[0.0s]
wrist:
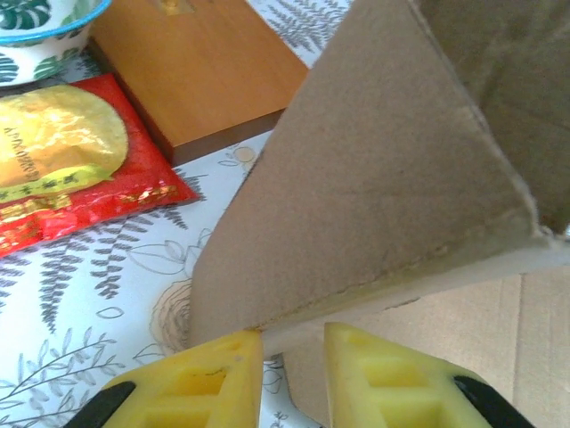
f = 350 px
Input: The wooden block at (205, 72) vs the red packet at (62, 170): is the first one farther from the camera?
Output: Yes
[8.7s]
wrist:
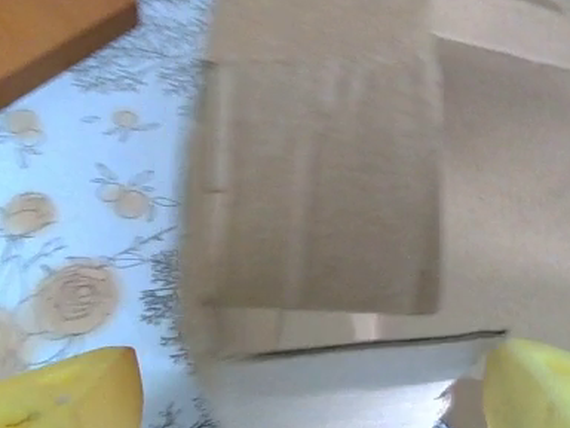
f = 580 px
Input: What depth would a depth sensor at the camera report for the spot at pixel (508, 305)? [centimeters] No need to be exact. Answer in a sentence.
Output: Measured from the camera, the spot at pixel (508, 305) is 25 cm away.
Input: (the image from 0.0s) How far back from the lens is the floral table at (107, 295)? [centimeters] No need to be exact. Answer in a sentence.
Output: The distance between the lens and the floral table at (107, 295) is 14 cm.
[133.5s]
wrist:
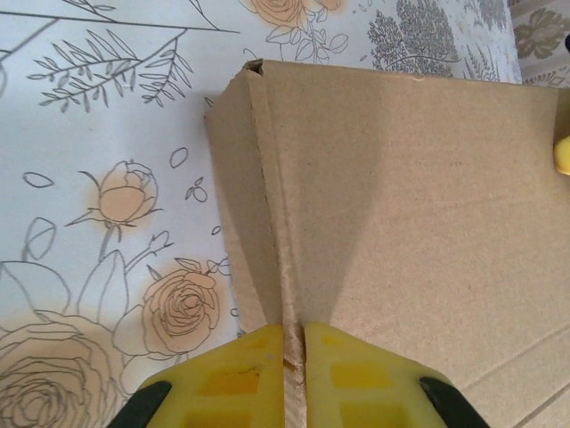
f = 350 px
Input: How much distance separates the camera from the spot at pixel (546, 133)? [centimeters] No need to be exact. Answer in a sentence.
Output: In this image, the depth of the spot at pixel (546, 133) is roughly 17 cm.
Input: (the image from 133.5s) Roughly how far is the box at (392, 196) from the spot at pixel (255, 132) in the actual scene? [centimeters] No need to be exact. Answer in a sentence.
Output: The estimated distance from the spot at pixel (255, 132) to the box at (392, 196) is 5 cm.
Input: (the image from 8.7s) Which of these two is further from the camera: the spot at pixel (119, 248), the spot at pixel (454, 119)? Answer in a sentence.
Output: Of the spot at pixel (119, 248) and the spot at pixel (454, 119), the more remote from the camera is the spot at pixel (454, 119).
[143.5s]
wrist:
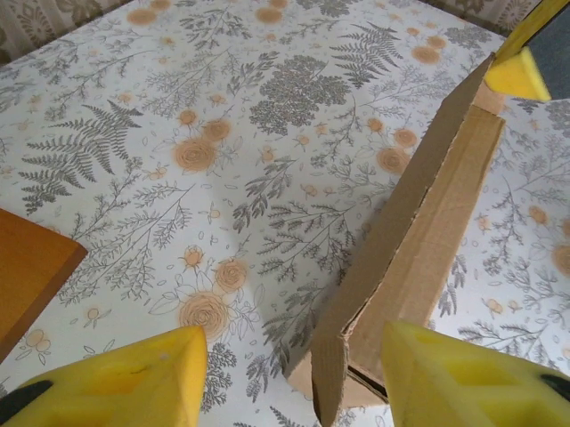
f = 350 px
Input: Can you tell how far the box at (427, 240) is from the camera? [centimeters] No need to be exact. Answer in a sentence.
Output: The box at (427, 240) appears at a camera distance of 18 cm.
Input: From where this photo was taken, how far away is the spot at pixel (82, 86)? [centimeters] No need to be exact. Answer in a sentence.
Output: The depth of the spot at pixel (82, 86) is 41 cm.
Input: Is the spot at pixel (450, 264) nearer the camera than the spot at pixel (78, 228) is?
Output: Yes
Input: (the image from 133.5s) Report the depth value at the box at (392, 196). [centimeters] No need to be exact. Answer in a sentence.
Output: The range from the camera to the box at (392, 196) is 11 cm.
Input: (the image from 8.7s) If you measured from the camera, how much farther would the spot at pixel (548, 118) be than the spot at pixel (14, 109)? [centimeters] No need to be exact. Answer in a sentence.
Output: The camera's distance to the spot at pixel (548, 118) is greater than its distance to the spot at pixel (14, 109) by 6 cm.
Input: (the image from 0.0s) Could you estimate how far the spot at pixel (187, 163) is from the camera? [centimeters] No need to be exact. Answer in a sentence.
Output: In camera coordinates, the spot at pixel (187, 163) has a depth of 19 cm.
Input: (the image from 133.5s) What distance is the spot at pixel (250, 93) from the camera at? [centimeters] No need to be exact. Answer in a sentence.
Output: The spot at pixel (250, 93) lies at roughly 9 cm from the camera.
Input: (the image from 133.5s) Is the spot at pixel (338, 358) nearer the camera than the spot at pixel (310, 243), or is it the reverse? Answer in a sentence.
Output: Of the two, the spot at pixel (338, 358) and the spot at pixel (310, 243), the one nearest the camera is the spot at pixel (338, 358).
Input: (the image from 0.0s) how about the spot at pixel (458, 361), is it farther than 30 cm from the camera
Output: No
